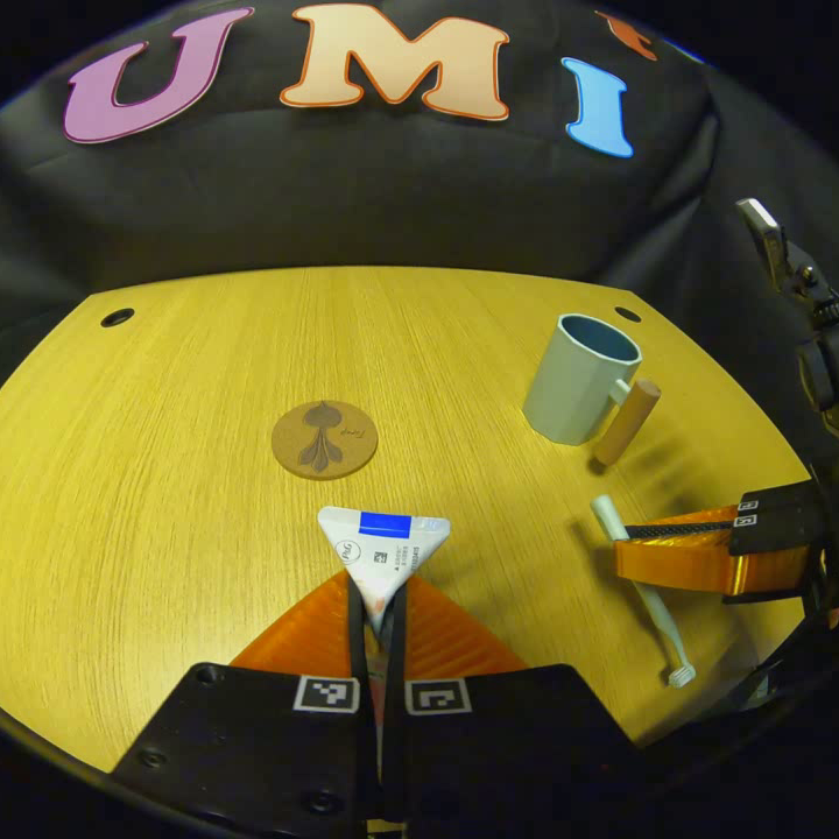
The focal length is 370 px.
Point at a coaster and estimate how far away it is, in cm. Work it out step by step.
Position in the image: (324, 438)
Edges: (273, 446), (376, 433)
Size in pixels = sqrt((376 - 273)**2 + (446 - 433)**2) = 104 px
Actual size ~ 7.9 cm
Depth = focal length * actual size / size in pixels = 370 * 7.9 / 104 = 28.1 cm
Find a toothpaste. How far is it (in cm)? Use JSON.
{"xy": [381, 543], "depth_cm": 13.9}
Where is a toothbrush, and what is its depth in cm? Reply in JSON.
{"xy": [661, 615], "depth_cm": 14.9}
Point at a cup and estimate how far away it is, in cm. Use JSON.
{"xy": [589, 362], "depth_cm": 23.4}
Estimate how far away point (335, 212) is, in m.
0.493
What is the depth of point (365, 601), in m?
0.118
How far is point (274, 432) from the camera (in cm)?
28.1
